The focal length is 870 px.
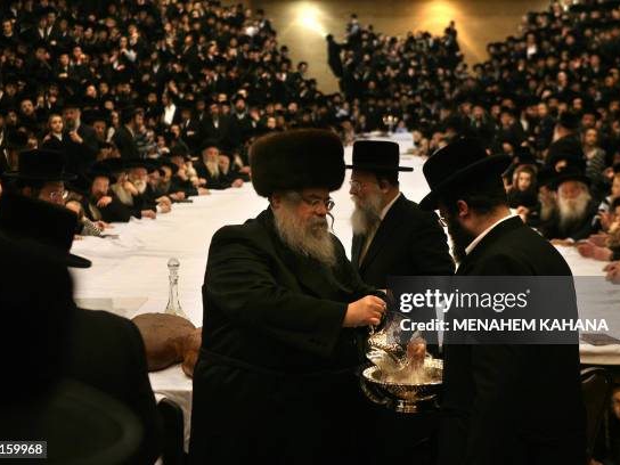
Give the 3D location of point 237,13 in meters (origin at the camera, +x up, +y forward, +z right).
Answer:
(7.11, 28.40, -2.35)

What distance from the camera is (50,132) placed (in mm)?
12764

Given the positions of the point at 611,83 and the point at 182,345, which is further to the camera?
the point at 611,83

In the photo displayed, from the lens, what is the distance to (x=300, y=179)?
2.85m

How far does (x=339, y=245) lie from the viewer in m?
3.13

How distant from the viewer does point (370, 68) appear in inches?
1125

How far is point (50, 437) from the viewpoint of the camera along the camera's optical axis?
1.31 m

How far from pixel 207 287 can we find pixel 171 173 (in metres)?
10.7

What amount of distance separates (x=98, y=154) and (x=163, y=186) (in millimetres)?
1038

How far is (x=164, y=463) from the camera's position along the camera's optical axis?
3253 millimetres

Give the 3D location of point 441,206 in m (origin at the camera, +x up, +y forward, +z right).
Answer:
(0.08, 2.68, 0.40)

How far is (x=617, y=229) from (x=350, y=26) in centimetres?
2421

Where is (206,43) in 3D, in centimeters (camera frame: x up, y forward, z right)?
(528, 2453, -289)

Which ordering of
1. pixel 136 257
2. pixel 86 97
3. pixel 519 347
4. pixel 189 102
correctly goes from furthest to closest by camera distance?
1. pixel 189 102
2. pixel 86 97
3. pixel 136 257
4. pixel 519 347

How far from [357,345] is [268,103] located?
21146mm

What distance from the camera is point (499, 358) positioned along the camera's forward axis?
241 cm

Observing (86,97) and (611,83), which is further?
(611,83)

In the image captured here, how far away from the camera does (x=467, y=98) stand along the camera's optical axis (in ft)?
76.2

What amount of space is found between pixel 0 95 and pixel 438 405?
12.5m

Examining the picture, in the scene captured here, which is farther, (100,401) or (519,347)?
(519,347)

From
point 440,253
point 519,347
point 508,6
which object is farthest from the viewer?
point 508,6

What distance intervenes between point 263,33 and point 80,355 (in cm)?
2819

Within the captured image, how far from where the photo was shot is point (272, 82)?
83.5 feet
